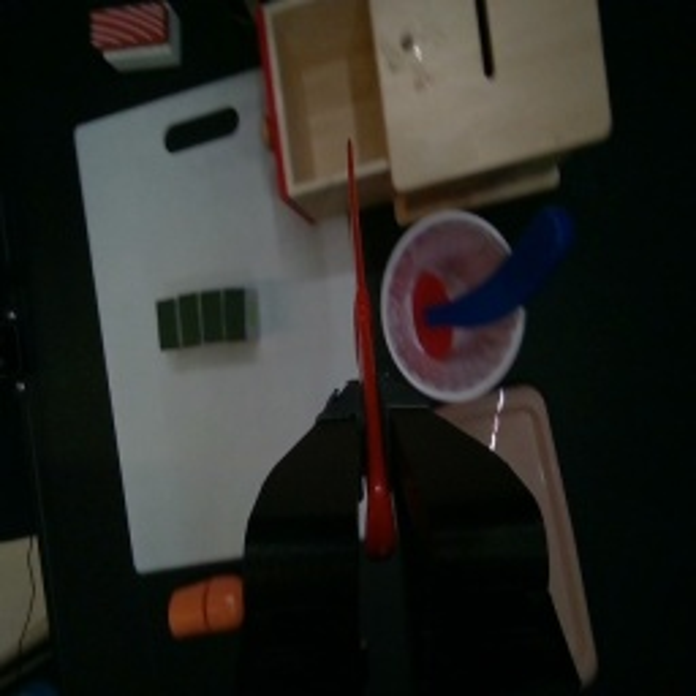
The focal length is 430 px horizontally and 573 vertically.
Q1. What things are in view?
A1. A white cutting board, a dark green segmented block, a wooden box with an open drawer, a cup with a blue-handled utensil, a pinkish tray, an orange object, a red-and-white striped block and a thin red tool in a black gripper.

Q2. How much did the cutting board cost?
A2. Can't tell from the photo.

Q3. How far into the scene is the point at column 210, row 322, counting from the camera?
A3. 0.392 m

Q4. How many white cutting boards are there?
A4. Just one.

Q5. distance camera the red knife at column 371, row 425
A5. 0.113 m

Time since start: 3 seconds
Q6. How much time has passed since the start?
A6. 3 seconds.

Q7. Distance of the surface at column 479, row 240 from the lens?
A7. 0.346 m

